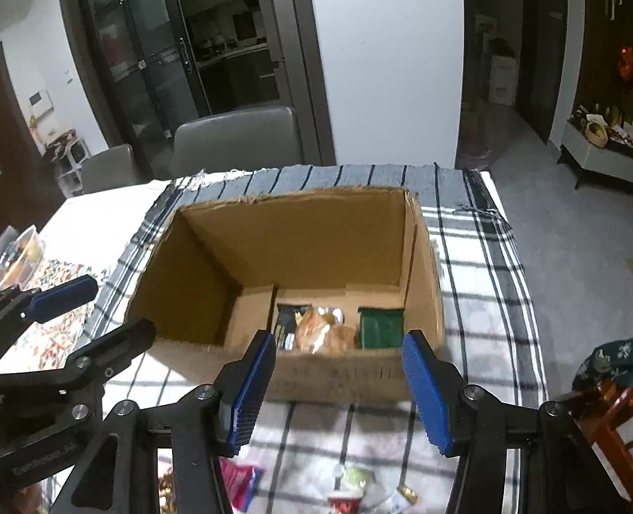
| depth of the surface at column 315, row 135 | 136.8 centimeters |
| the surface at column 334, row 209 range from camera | 25.9 centimeters |
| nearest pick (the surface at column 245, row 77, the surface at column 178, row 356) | the surface at column 178, row 356 |
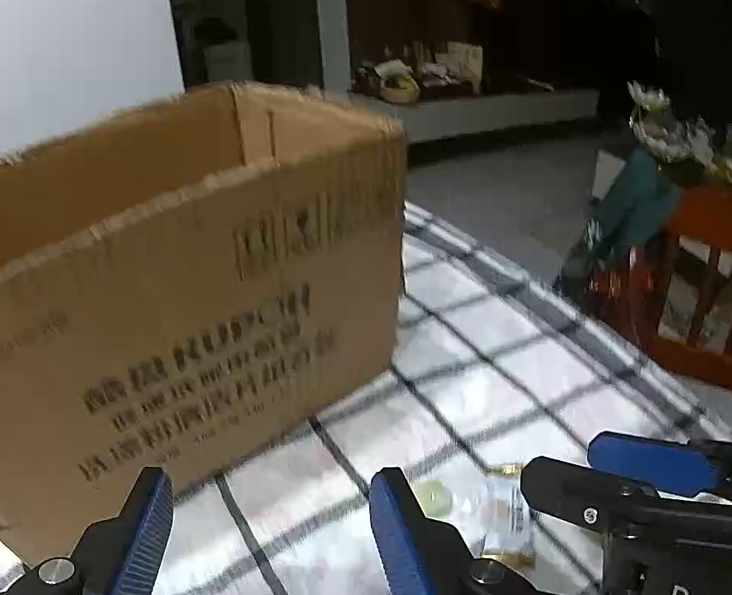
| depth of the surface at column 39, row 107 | 98.1 centimeters |
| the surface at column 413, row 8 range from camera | 228.3 centimeters |
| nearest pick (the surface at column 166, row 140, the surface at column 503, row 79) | the surface at column 166, row 140 |
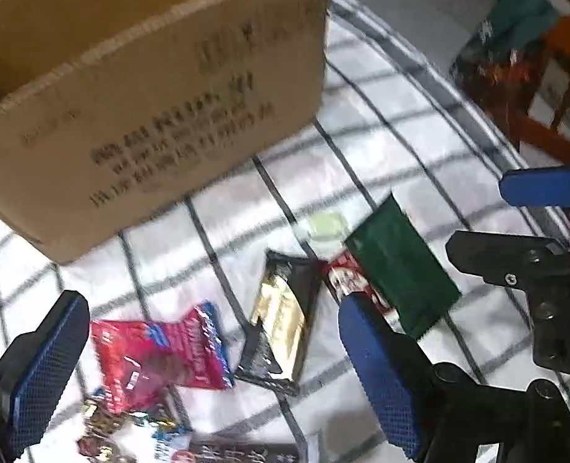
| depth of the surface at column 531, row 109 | 46.8 centimeters |
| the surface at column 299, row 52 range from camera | 21.6 centimeters |
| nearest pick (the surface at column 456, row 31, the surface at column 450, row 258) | the surface at column 450, row 258 |
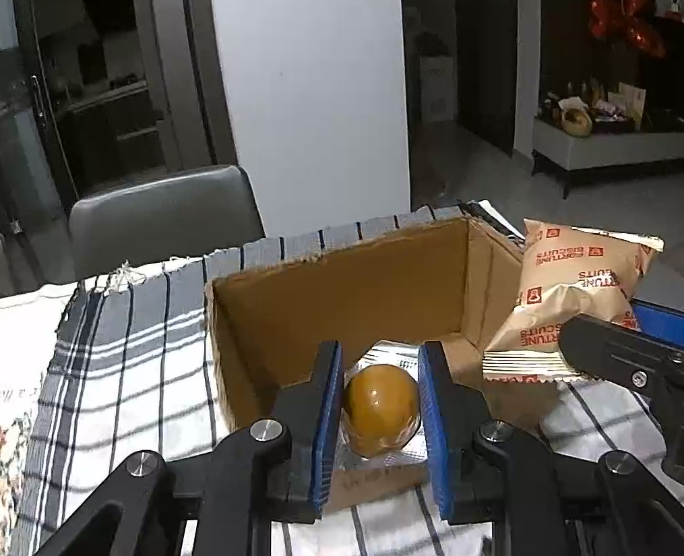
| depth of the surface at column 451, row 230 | 35.0 centimeters |
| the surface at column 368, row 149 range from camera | 138.7 centimeters |
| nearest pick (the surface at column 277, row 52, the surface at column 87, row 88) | the surface at column 277, row 52 |
